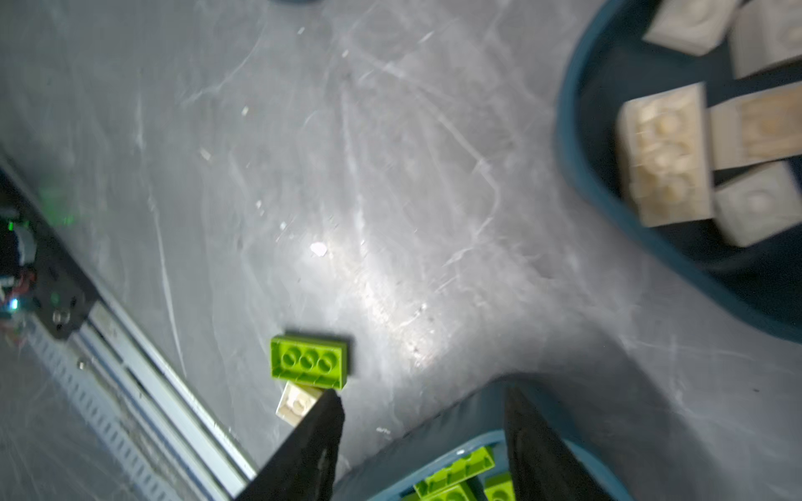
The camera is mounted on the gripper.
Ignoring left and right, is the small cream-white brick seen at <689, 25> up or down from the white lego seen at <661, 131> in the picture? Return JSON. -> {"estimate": "up"}
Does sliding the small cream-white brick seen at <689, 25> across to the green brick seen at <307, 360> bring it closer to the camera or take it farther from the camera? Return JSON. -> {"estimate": "farther"}
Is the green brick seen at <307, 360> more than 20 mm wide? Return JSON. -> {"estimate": true}
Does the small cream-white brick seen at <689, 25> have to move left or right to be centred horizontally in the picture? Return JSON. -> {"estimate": "left"}
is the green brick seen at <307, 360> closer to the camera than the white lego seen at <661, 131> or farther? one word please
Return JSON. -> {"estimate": "farther"}
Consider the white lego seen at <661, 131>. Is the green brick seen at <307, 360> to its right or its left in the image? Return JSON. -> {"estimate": "left"}
